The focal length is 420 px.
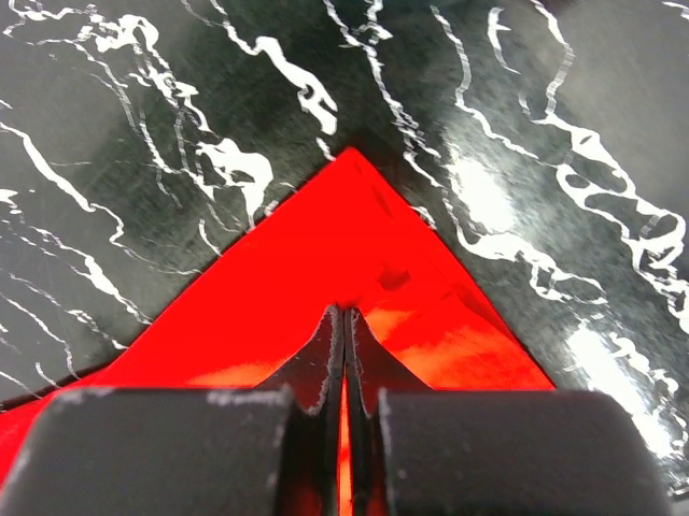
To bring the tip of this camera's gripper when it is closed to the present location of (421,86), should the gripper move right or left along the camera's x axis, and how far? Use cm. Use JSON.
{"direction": "right", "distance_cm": 3.5}

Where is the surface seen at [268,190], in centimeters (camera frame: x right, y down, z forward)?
(-4.2, -3.8, 22.3)

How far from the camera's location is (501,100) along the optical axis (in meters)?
0.19

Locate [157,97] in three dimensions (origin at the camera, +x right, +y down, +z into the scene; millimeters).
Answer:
(-95, -82, 208)

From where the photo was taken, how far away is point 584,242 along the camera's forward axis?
0.705 feet

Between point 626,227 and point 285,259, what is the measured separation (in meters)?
0.18

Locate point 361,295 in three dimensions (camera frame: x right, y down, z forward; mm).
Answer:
(7, 19, 248)

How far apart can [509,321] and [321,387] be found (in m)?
0.19

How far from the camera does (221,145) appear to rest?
215 millimetres

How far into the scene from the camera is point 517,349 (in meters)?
0.25

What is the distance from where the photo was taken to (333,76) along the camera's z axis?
0.19m

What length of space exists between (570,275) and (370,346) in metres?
0.17

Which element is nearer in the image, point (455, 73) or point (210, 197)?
point (455, 73)

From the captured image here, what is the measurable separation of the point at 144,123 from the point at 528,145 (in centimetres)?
19.1

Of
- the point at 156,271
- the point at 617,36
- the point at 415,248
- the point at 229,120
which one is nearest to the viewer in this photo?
the point at 617,36

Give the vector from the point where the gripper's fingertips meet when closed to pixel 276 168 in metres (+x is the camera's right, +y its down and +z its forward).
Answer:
(-0.036, -0.068, 0.068)

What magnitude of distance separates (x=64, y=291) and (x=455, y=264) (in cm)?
24.8

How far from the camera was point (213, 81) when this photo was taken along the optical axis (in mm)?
201

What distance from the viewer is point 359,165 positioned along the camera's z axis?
21.1 centimetres

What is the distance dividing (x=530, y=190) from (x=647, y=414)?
17.1 centimetres

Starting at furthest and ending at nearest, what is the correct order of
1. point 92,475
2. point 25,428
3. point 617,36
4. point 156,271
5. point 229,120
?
point 25,428, point 156,271, point 229,120, point 617,36, point 92,475

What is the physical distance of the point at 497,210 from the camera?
213mm

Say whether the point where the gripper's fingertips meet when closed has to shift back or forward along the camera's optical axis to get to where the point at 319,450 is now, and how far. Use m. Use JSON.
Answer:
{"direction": "back", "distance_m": 0.096}

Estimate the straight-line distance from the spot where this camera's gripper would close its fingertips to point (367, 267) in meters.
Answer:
0.09

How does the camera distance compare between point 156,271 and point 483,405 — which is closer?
point 483,405

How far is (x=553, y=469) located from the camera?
0.100 ft

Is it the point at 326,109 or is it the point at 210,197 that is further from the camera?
the point at 210,197
